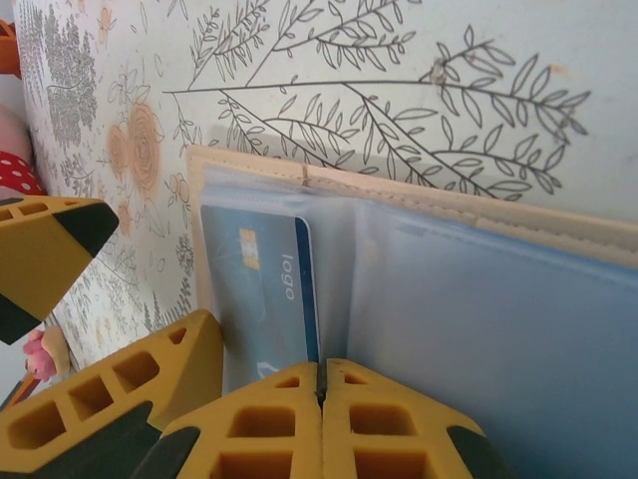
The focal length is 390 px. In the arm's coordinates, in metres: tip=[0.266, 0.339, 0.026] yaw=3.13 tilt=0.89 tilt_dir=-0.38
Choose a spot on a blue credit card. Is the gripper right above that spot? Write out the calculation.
Blue credit card: at (260, 251)
Going straight down, the gripper lands at: (356, 366)
Gap right in the picture ≈ -0.023 m
Gap up in the picture ≈ 0.028 m
Picture right, in the arm's axes = (cos(yaw), sin(yaw)) = (cos(3.13), sin(3.13)) = (-1.000, 0.012)
Picture up, in the arm's axes = (-sin(yaw), cos(yaw)) = (-0.012, -1.000)
Move = gap right × picture right + gap up × picture up = -0.023 × (-1.000, 0.012) + 0.028 × (-0.012, -1.000) = (0.023, -0.028) m
Goal = tip + move = (0.266, 0.339) + (0.023, -0.028) = (0.289, 0.311) m
Distance to move = √(0.023² + (-0.028)²) = 0.036 m
Lined up (within 0.02 m)? 0.036 ≥ 0.02, so no
